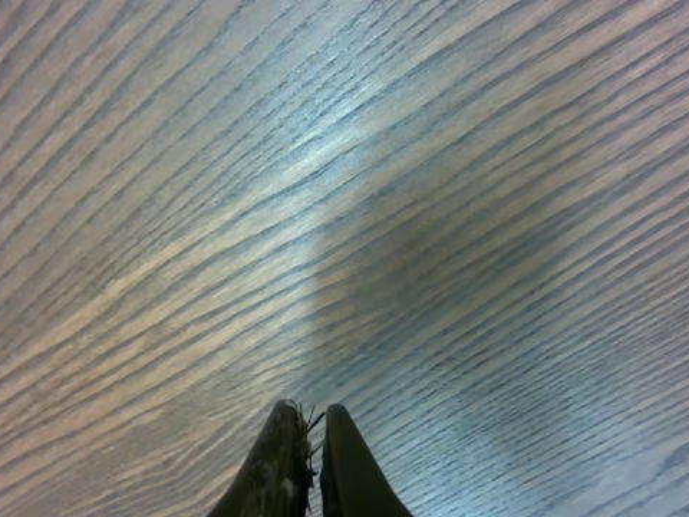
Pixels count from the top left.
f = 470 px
Judging by eye, the point at (537, 35) is 15cm from the camera.
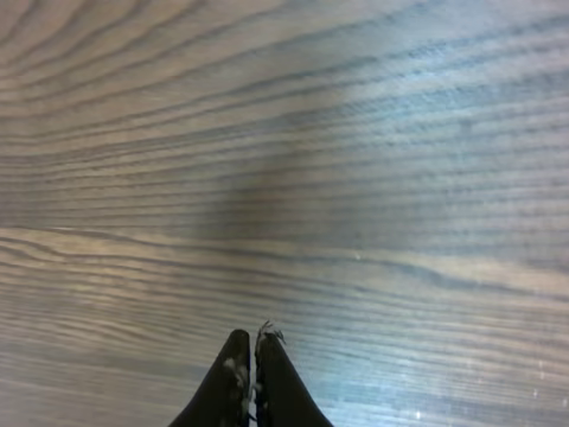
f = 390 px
Judging by eye, the point at (106, 369) is 22cm from the camera.
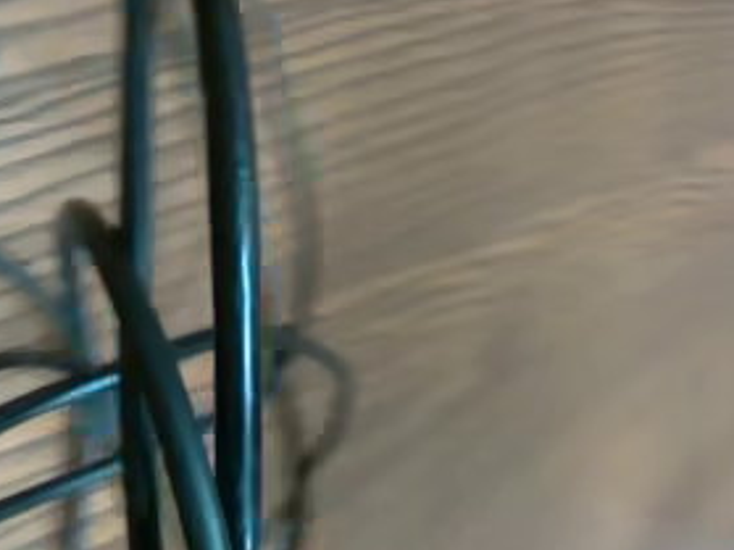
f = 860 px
Judging by eye, the point at (703, 522) is 77cm from the camera.
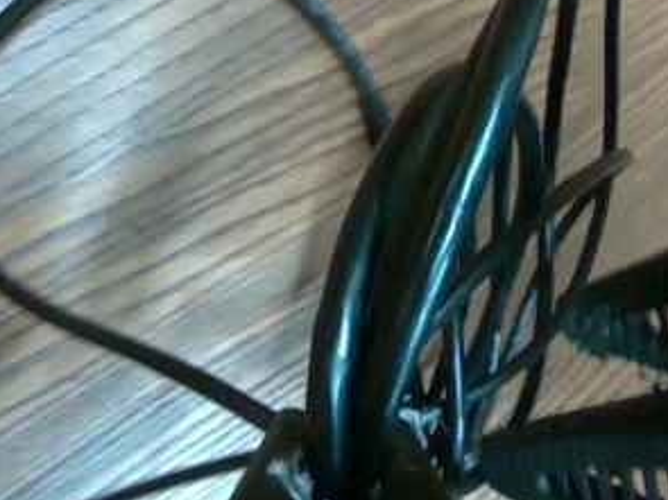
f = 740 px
Judging by eye, the point at (349, 39) is 26cm from the camera.
